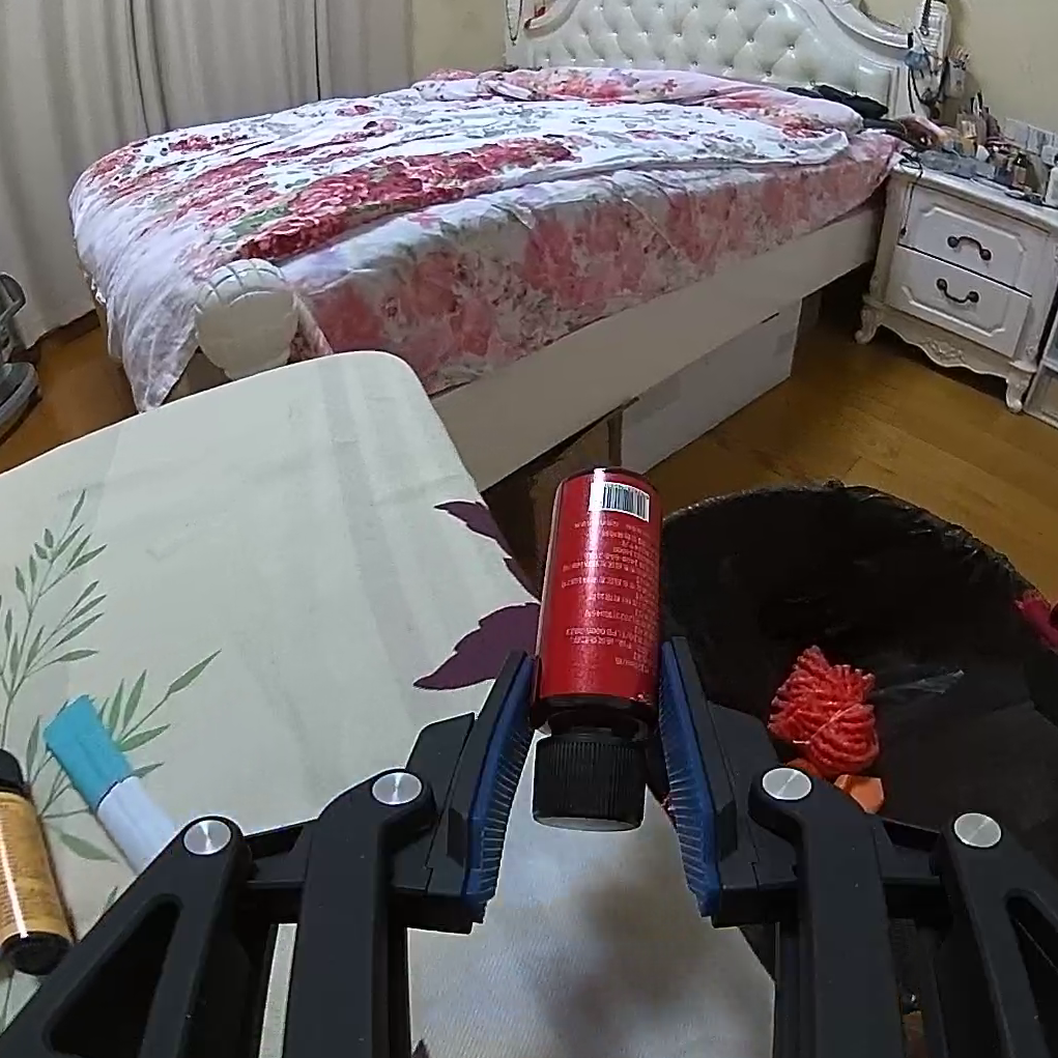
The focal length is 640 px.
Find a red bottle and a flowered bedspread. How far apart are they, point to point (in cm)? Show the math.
Red bottle: pixel (600, 597), depth ≈ 11.3 cm
Flowered bedspread: pixel (451, 222), depth ≈ 60.7 cm
Gap across the image ≈ 34.9 cm
Depth gap = 60.7 − 11.3 = 49.4 cm
Total distance = √(gap across the image² + depth gap²) = √(34.9² + 49.4²) = 60.5 cm
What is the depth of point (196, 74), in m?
1.791
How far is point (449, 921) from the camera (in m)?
0.063
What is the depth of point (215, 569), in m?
0.204
